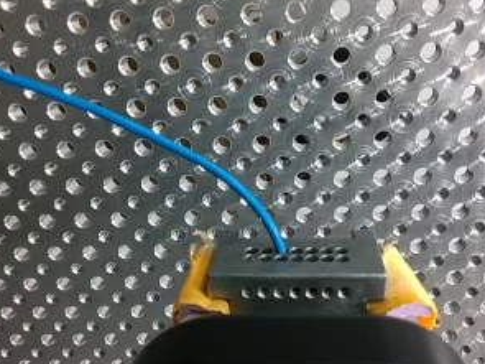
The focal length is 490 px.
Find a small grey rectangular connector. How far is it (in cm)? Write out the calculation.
Position in the image: (321, 279)
Edges: (209, 272), (385, 272)
Size in pixels = 385 - 209 = 176 px
Actual size ≈ 4.3 cm
Depth = focal length * actual size / size in pixels = 490 * 4.3 / 176 = 12.0 cm
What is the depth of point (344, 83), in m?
0.234
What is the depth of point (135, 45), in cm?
23.1
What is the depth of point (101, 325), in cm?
29.9
